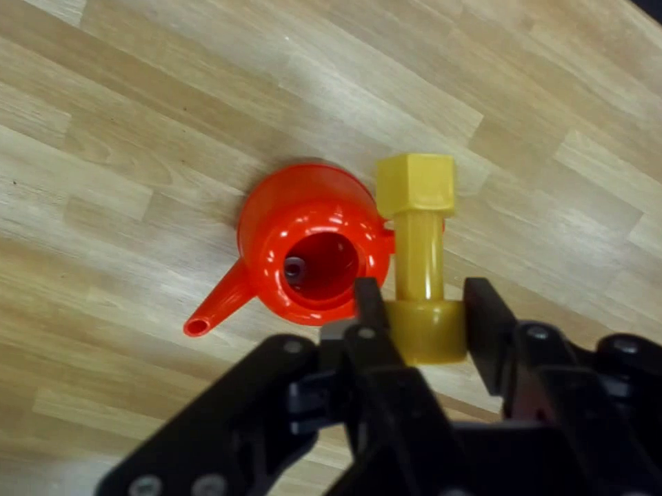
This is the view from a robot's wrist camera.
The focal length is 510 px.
the bar at x=420, y=255 depth from viewpoint: 16.5 centimetres
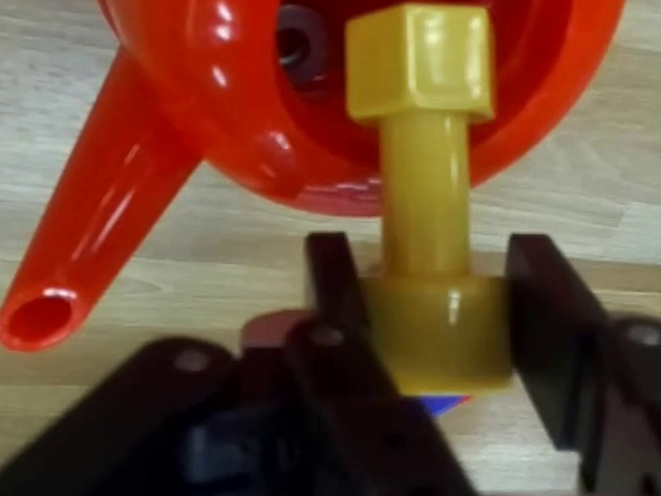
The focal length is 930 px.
the point at x=242, y=304 depth from viewpoint: 29.5 centimetres
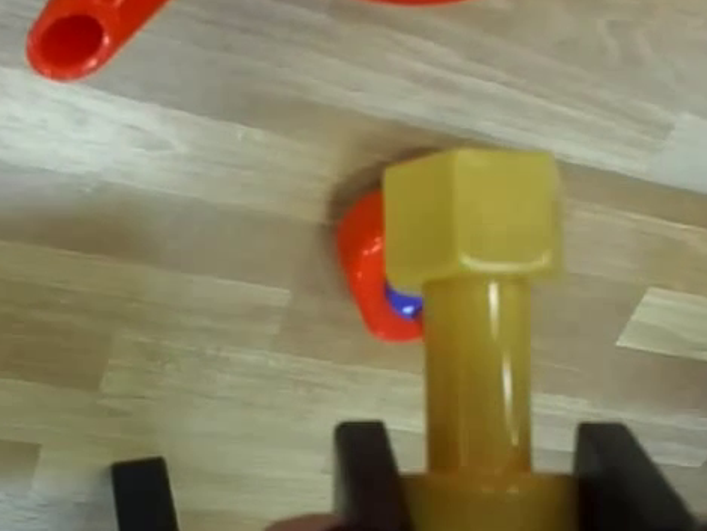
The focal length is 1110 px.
the point at x=361, y=181 depth from viewpoint: 34.3 centimetres
